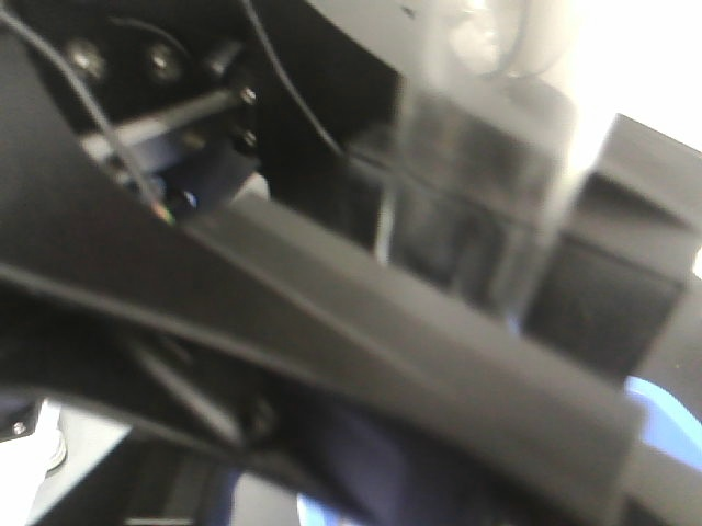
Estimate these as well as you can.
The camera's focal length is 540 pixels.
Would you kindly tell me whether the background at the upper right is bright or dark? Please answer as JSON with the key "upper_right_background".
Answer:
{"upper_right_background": "bright"}
Hey, which is nearer the camera, the point at (467, 137) or the point at (114, 206)? Answer in a sentence.
Answer:
The point at (114, 206) sits closer.
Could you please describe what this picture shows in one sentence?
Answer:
It is a blurry close-up of dark mechanical parts with thin cables and screws, with a blurred see-through object in front, some blue shapes lower down and a very bright background.
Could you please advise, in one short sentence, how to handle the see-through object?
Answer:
Please hold it gently and avoid squeezing it hard, as it may be fragile.
